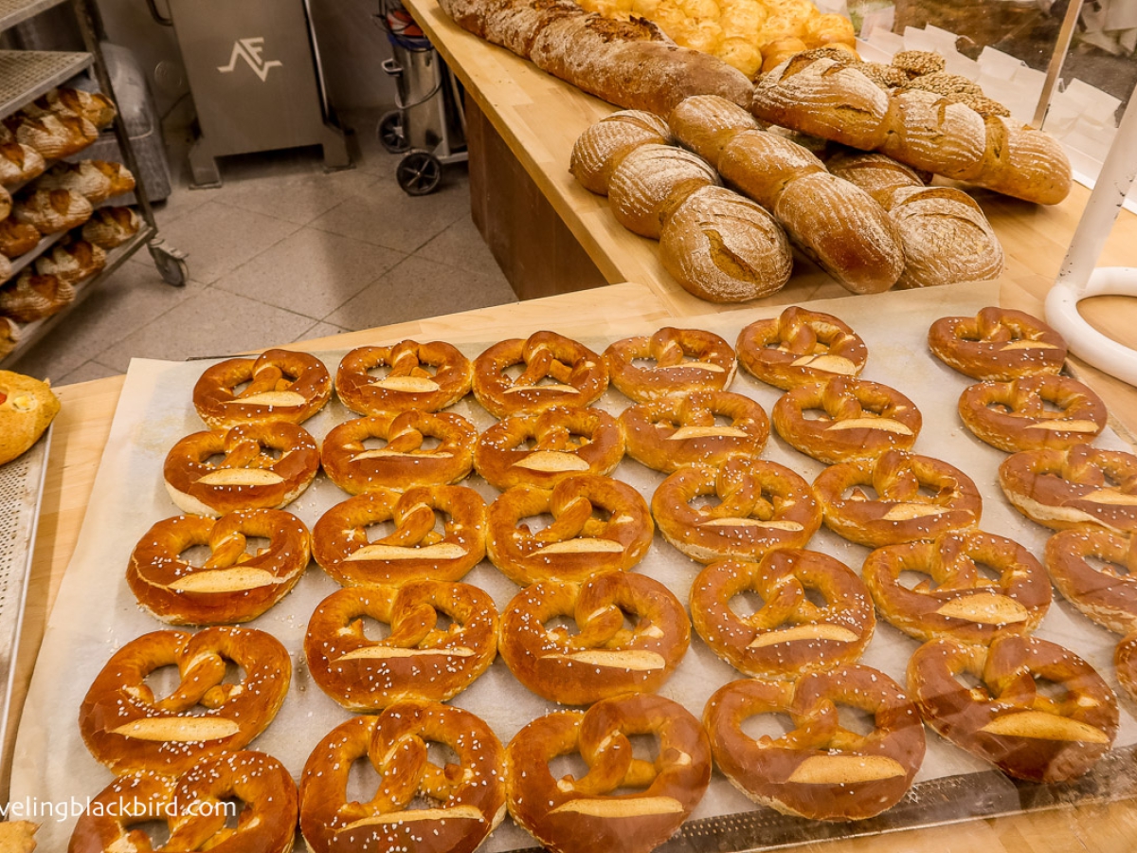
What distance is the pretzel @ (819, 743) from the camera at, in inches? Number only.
27.8
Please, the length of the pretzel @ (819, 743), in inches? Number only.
5.7
